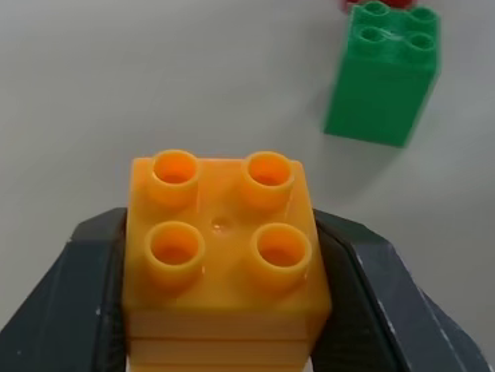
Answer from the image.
In reality, the green cube is 3.3cm wide.
Tip to tip, the green cube measures about 5.2cm.
